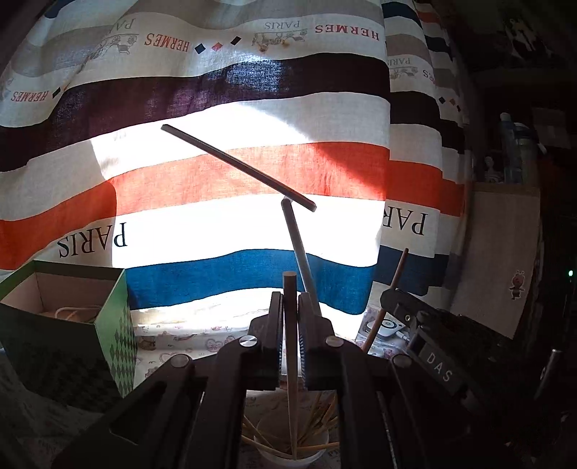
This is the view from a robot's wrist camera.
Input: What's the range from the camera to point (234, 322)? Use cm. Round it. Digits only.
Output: 33
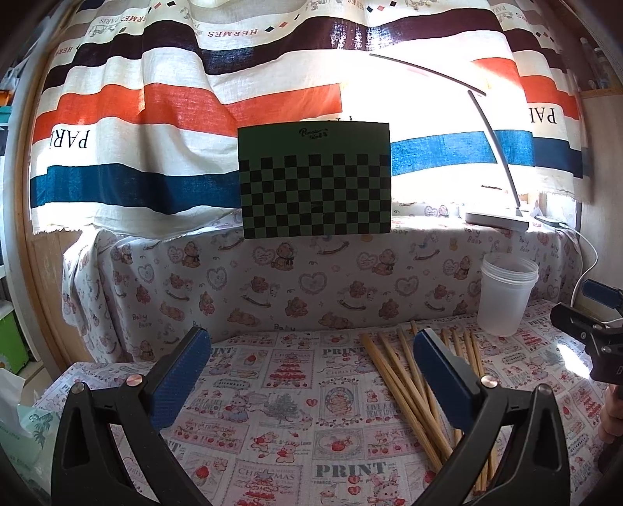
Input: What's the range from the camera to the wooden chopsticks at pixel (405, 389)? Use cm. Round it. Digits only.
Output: 20
